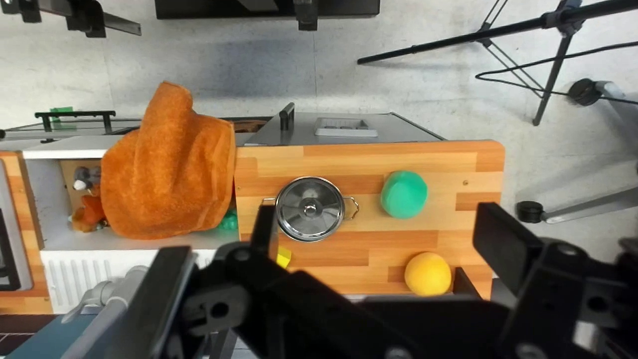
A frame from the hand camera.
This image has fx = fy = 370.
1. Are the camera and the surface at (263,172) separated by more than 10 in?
Yep.
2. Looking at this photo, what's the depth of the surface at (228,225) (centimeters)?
62.3
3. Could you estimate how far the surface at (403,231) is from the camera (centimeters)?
56.4
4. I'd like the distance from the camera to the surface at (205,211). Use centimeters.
58.0
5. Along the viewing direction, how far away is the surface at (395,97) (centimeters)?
115.7
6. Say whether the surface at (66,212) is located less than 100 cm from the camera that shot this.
Yep.
